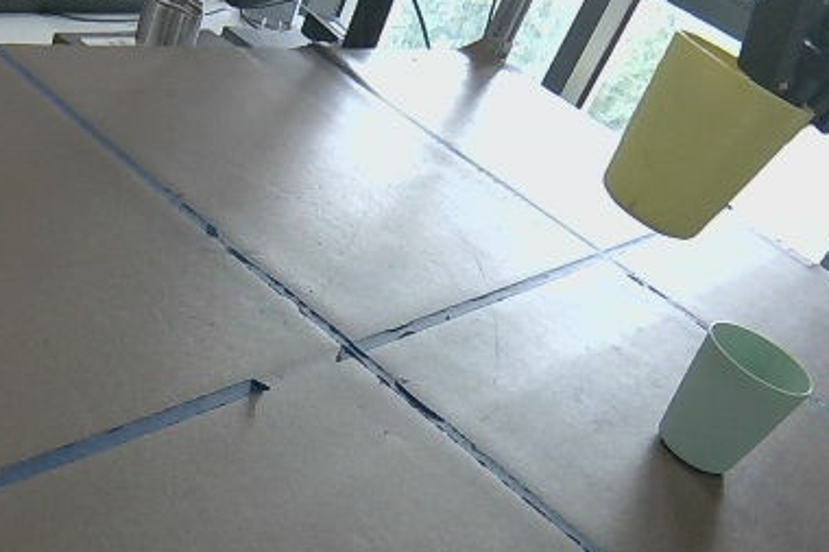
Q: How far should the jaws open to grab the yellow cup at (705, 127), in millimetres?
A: I'd put it at 64 mm.
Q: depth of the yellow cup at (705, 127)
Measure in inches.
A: The yellow cup at (705, 127) sits about 19.2 in away.
